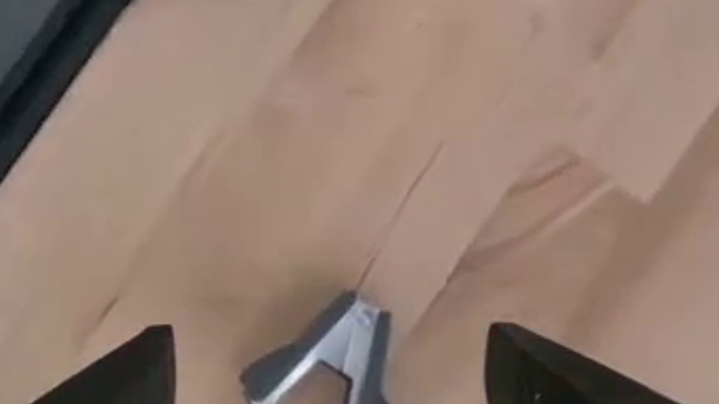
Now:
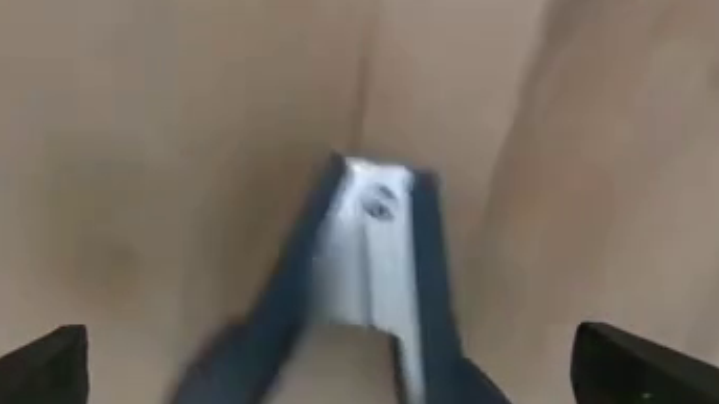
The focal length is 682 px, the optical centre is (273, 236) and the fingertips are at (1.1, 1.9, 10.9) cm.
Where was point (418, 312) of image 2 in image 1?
[365, 371]
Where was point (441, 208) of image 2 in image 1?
[390, 329]
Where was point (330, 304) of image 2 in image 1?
[327, 354]
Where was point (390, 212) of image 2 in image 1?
[366, 323]
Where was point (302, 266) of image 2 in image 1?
[322, 333]
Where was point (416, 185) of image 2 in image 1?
[380, 316]
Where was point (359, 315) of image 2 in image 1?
[337, 364]
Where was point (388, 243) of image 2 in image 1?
[361, 337]
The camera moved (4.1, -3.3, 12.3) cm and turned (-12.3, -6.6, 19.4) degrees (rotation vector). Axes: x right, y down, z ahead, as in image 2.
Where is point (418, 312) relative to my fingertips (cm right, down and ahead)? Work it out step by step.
In image 1: (365, 371)
Lens distortion: small
Corrected for the turn = (365, 371) rotated by (12.3, 6.6, -19.4) degrees = (459, 175)
Shift in y = 175 - 312 = -137 px
Pixels from centre = 175 - 236 = -61 px
Depth = (focal length * move down - pixels from centre * move ahead) / shift = (682 * (-3.3) - (-61) * 12.3) / (-137) = (-2250.6 - (-750.3)) / (-137) = -1500.3 / (-137) = 11.0 cm
Right of the camera = (x - centre x) * depth / focal length = (418 - 273) * 11.0 / 682 = 2.3 cm
Down from the camera = (y - centre y) * depth / focal length = (312 - 236) * 11.0 / 682 = 1.2 cm
From the fingertips = (right, down, depth) - fingertips = (2.3, 1.2, 11.0) - (1.1, 1.9, 10.9) = (1.2, -0.7, 0.1) cm
Between the fingers? yes
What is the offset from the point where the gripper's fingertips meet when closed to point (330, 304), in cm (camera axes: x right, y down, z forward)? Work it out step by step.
In image 1: (327, 354)
Lens distortion: small
Corrected for the turn = (327, 354) rotated by (12.3, 6.6, -19.4) degrees = (417, 172)
Shift in y = 172 - 304 = -132 px
Pixels from centre = 172 - 236 = -64 px
Depth = (focal length * move down - pixels from centre * move ahead) / shift = (682 * (-3.3) - (-64) * 12.3) / (-132) = (-2250.6 - (-787.2)) / (-132) = -1463.4 / (-132) = 11.1 cm
Right of the camera = (x - centre x) * depth / focal length = (330 - 273) * 11.1 / 682 = 0.9 cm
Down from the camera = (y - centre y) * depth / focal length = (304 - 236) * 11.1 / 682 = 1.1 cm
From the fingertips = (right, down, depth) - fingertips = (0.9, 1.1, 11.1) - (1.1, 1.9, 10.9) = (-0.2, -0.8, 0.2) cm
Between the fingers? yes
